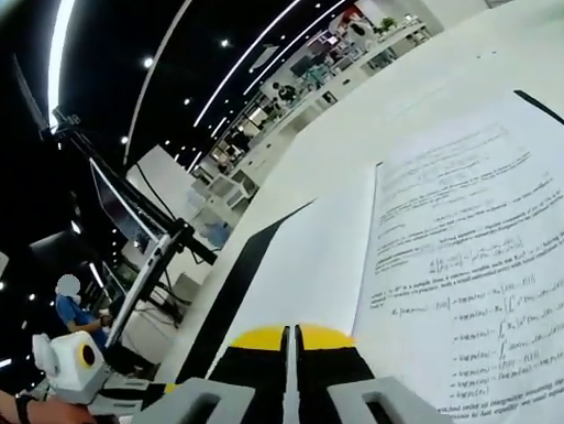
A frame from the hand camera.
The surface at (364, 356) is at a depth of 10.1 centimetres.
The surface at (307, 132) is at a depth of 86.2 centimetres.
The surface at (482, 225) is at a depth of 9.4 centimetres.
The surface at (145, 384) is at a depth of 17.9 centimetres.
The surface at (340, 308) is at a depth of 14.3 centimetres.
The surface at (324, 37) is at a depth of 379.0 centimetres.
